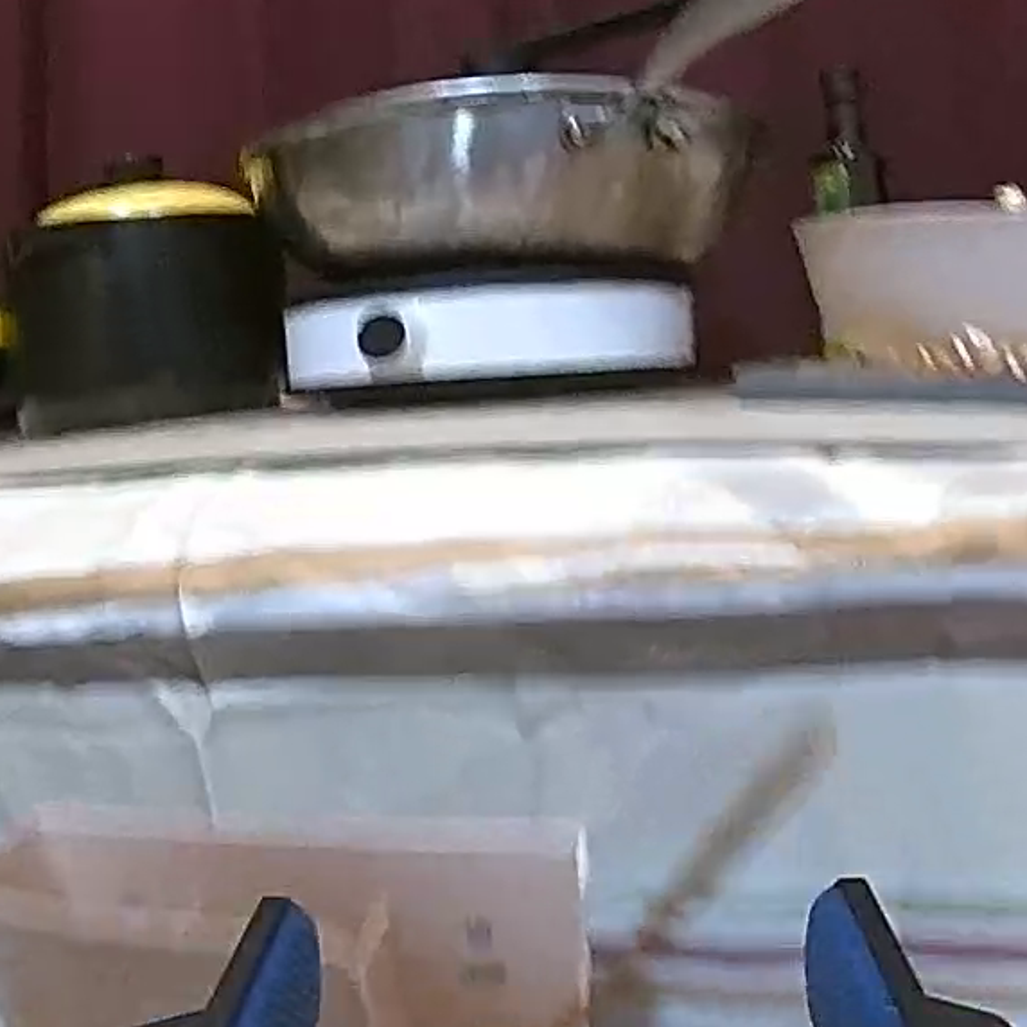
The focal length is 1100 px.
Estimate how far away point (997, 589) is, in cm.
39.3
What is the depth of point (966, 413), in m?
0.464
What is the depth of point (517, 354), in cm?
56.5
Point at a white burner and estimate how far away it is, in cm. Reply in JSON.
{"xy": [455, 329], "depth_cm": 55.8}
